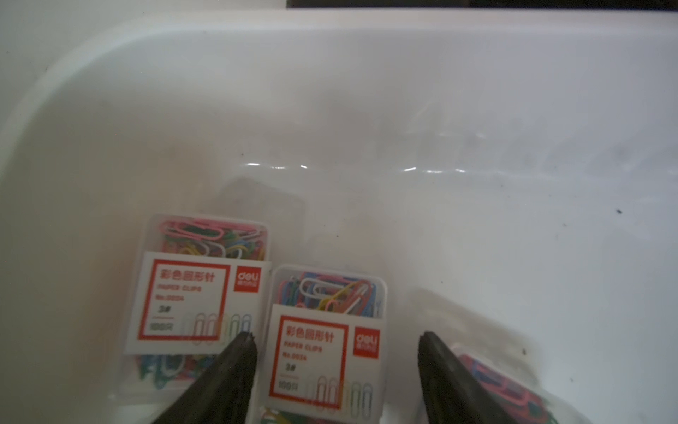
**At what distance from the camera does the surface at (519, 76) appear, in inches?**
3.2 in

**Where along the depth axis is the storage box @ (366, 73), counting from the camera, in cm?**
8.5 cm

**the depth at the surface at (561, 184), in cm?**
11.7 cm

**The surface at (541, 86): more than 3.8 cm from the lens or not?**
Yes

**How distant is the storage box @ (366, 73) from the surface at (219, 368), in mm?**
104 mm

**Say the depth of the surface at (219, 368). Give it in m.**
0.073 m

